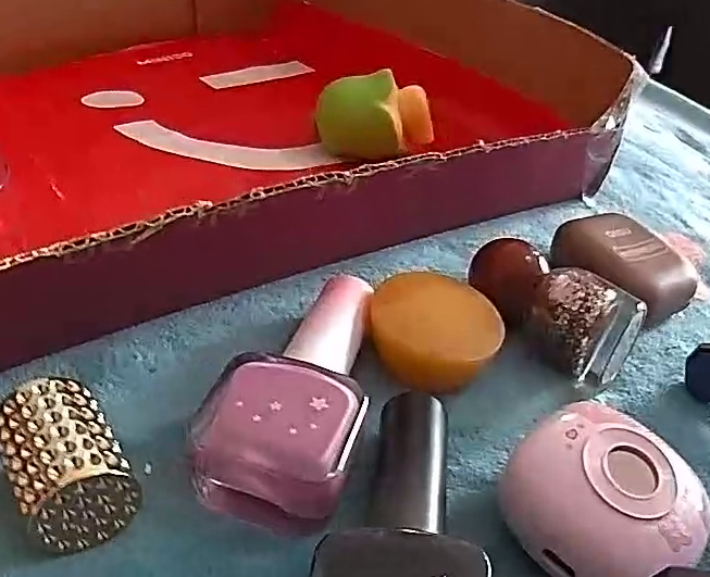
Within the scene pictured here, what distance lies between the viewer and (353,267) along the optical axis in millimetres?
233

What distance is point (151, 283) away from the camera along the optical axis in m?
0.18

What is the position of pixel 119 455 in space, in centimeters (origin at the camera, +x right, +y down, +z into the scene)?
(-4.9, 3.5, 13.1)

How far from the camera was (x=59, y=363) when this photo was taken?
177mm

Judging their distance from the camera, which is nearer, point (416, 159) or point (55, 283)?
point (55, 283)

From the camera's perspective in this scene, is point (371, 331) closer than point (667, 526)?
No

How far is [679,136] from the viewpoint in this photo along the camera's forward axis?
17.22 inches

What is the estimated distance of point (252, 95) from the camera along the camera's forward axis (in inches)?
14.12

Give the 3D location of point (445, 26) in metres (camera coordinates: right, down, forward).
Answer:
(0.054, -0.144, 0.348)

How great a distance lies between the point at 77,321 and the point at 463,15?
260 millimetres

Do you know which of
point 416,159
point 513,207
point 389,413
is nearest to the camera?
point 389,413

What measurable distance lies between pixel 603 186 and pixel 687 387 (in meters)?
0.15

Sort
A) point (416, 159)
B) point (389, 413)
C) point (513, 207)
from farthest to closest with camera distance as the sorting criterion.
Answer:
1. point (513, 207)
2. point (416, 159)
3. point (389, 413)

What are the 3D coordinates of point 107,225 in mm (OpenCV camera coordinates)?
(-88, -25, 232)

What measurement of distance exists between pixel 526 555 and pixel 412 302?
78 mm

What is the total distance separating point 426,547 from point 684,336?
0.16m

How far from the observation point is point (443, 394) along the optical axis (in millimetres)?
190

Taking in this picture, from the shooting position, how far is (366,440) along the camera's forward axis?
6.76 inches

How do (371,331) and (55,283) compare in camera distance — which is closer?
(55,283)

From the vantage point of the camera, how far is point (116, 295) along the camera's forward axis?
0.579ft

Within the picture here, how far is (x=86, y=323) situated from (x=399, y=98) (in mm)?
170

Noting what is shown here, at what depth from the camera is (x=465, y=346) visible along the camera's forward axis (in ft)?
0.61

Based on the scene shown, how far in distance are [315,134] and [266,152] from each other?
3.5cm
